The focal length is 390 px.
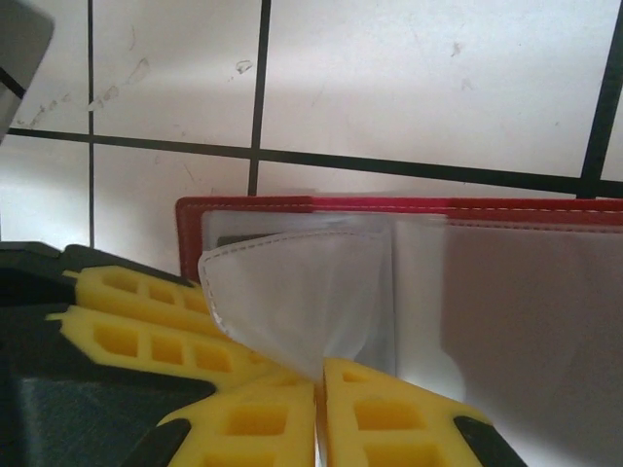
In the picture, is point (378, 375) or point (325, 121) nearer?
point (378, 375)

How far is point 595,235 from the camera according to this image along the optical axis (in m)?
0.088

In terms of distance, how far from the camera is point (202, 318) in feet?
0.380

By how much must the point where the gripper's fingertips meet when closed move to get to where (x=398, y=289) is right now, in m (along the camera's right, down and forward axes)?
(0.024, -0.019, 0.021)

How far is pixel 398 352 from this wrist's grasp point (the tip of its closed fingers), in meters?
0.034

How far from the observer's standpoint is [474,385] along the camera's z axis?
10.6cm

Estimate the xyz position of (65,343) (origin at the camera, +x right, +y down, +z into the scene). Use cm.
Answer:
(-5.0, 2.2, 7.7)

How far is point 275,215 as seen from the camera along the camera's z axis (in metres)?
0.132

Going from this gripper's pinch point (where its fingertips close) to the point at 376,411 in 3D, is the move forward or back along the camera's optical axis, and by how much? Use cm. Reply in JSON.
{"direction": "back", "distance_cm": 2.2}

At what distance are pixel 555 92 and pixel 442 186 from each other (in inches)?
1.34

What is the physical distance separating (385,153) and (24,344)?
99 mm

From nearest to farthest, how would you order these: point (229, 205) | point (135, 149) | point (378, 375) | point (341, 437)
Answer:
point (341, 437) < point (378, 375) < point (229, 205) < point (135, 149)

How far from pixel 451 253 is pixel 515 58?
0.052 m

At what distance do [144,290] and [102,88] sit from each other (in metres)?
0.115

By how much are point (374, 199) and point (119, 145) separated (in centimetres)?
12.5

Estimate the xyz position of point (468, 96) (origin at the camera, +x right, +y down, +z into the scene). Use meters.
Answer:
(0.042, -0.037, 0.101)

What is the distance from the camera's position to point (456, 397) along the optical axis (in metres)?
0.109

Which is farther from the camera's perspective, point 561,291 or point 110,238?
point 110,238

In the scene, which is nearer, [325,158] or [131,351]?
[131,351]

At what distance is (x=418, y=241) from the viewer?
110 mm

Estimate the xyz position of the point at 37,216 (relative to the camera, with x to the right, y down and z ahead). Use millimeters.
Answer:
(-157, -12, 218)

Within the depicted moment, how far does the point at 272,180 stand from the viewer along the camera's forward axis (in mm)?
135

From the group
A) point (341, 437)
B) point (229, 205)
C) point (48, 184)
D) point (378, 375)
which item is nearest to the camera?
point (341, 437)

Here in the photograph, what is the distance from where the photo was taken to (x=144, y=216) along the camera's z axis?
172mm

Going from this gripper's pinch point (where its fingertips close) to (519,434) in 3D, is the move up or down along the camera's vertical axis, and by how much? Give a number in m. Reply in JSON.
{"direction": "down", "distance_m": 0.018}

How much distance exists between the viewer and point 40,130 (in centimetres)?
20.6
